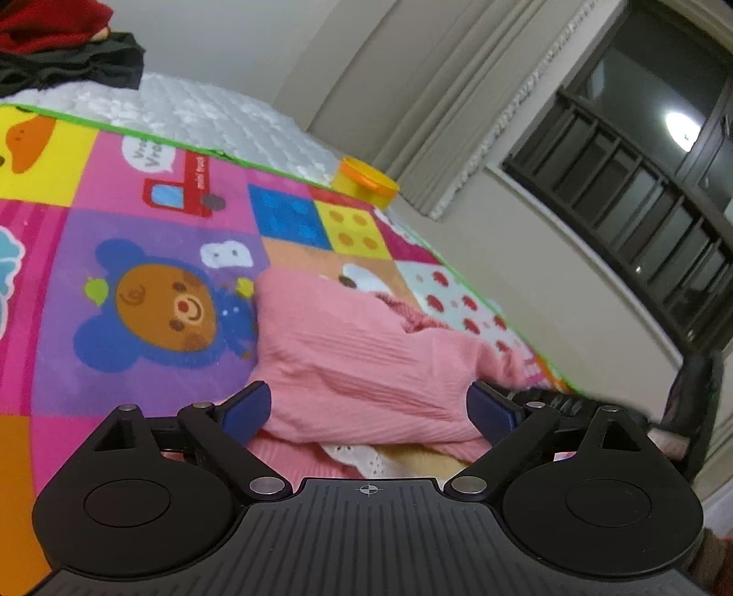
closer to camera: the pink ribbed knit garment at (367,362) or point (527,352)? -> The pink ribbed knit garment at (367,362)
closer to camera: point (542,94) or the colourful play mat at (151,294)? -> The colourful play mat at (151,294)
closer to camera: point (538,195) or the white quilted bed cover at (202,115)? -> The white quilted bed cover at (202,115)
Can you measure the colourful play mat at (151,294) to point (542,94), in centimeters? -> ~164.9 centimeters
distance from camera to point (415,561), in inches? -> ~1.7 inches
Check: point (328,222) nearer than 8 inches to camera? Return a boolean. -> False
